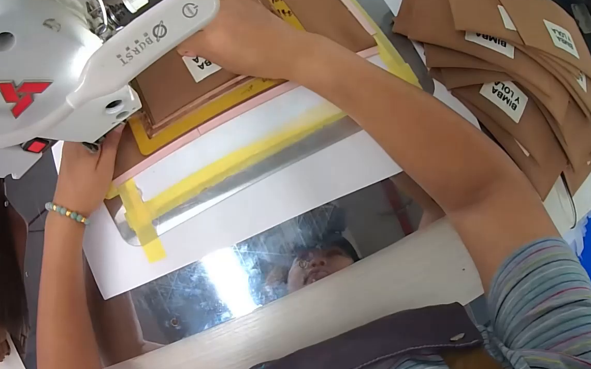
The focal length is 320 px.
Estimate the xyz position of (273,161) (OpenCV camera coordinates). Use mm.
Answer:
(-23, -24, 329)

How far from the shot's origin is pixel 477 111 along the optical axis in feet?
1.068

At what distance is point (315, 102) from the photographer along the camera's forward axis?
1.088 ft

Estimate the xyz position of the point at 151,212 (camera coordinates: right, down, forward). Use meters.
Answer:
(-0.157, 0.028, 0.326)

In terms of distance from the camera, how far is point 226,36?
27.6cm

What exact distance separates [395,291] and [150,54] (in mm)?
327

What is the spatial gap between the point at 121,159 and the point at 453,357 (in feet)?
1.224

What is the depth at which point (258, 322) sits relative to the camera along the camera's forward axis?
0.326 meters

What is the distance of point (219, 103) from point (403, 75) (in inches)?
8.18

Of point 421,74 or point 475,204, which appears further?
point 421,74

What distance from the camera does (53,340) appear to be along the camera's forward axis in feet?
0.768

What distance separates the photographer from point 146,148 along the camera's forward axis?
0.333 metres

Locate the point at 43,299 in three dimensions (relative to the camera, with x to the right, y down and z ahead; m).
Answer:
(-0.273, 0.114, 0.249)

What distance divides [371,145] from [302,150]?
7.3 cm

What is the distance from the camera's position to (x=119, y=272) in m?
0.323

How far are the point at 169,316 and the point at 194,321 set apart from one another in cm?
3.2

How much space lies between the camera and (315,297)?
0.332 m

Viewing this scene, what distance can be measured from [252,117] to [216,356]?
0.895 ft

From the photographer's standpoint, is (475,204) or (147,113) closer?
(475,204)

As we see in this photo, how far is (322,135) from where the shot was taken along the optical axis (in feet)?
1.082
